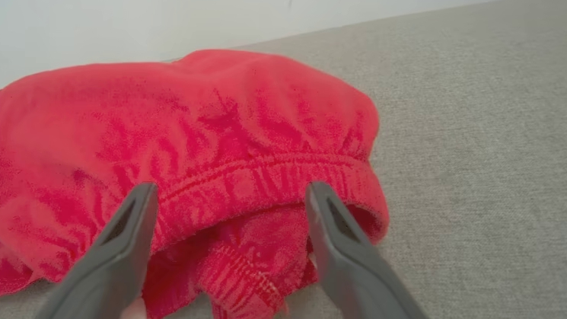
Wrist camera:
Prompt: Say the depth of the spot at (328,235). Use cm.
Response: Depth: 8.8 cm.

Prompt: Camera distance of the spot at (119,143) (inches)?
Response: The spot at (119,143) sits about 5.8 in away.

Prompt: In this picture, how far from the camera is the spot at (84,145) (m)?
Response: Approximately 0.149 m.

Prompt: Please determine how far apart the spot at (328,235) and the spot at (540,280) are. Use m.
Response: ~0.115 m

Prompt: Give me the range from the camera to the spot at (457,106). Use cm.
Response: Its depth is about 23.9 cm.

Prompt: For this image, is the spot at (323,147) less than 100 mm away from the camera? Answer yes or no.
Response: no

